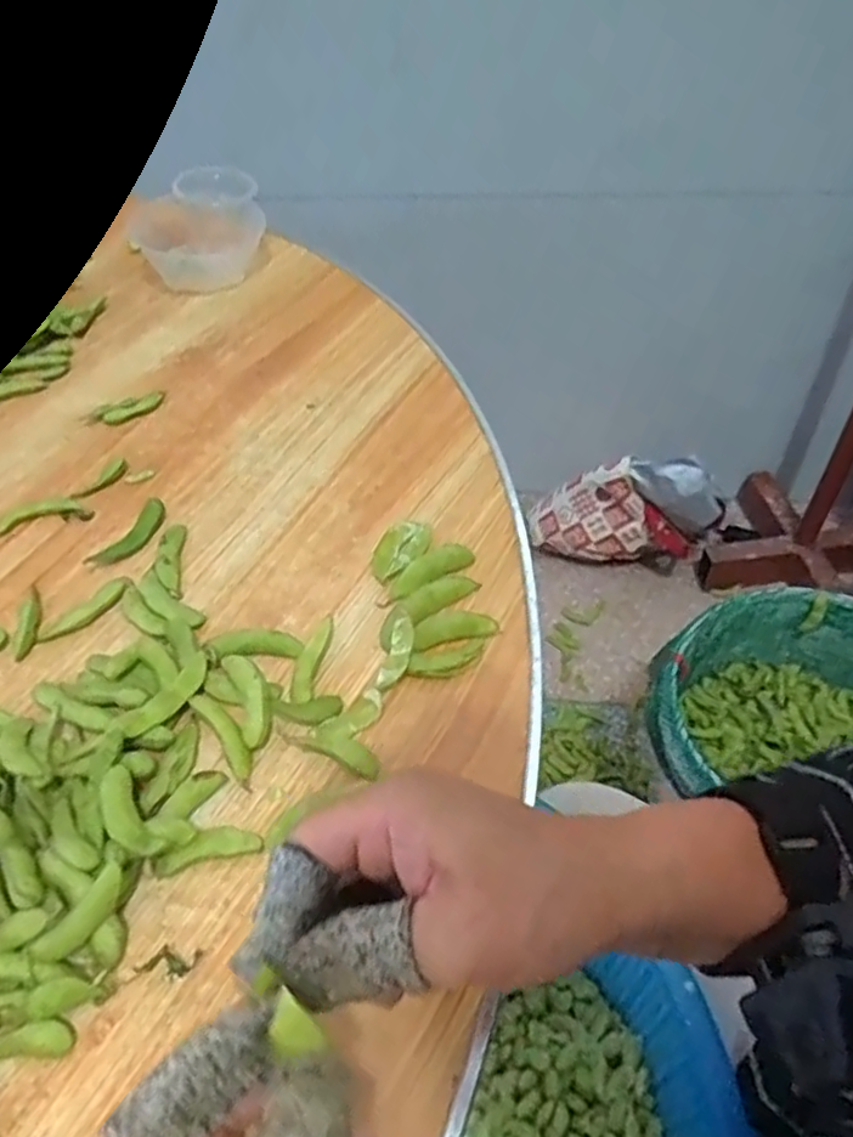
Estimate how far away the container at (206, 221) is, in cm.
63.3
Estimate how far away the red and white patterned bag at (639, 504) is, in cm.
128.5
